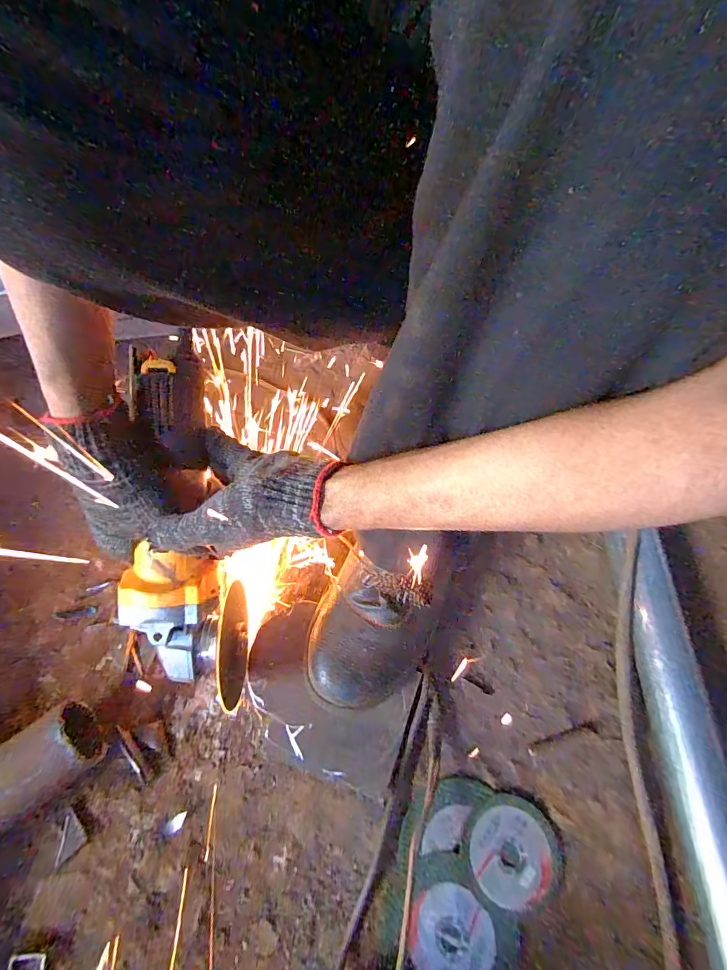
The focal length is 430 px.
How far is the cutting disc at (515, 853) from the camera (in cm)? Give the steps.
Edges: (514, 793), (514, 914)
True size ≈ 10.1 cm
Size in the image = 914 − 793 = 121 px
Depth = focal length × true size / size in the image = 430 × 10.1 / 121 = 35.9 cm
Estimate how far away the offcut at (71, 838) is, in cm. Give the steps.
Edges: (70, 808), (58, 868)
True size ≈ 5.3 cm
Size in the image = √((70 − 58)² + (868 − 808)²) = 61 px
Depth = focal length × true size / size in the image = 430 × 5.3 / 61 = 37.4 cm
